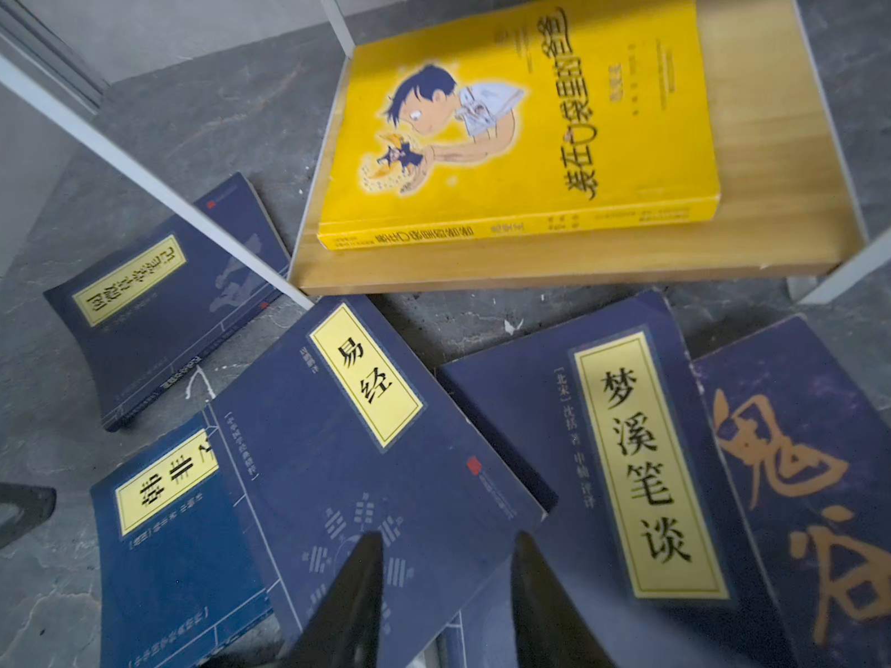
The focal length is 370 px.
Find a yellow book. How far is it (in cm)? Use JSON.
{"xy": [527, 119], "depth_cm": 21.0}
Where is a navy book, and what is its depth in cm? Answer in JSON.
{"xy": [887, 580], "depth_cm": 13.1}
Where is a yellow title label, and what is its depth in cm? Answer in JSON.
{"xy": [671, 560], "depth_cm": 13.6}
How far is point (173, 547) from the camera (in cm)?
22.3
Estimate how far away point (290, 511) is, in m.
0.202
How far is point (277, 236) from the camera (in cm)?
30.6
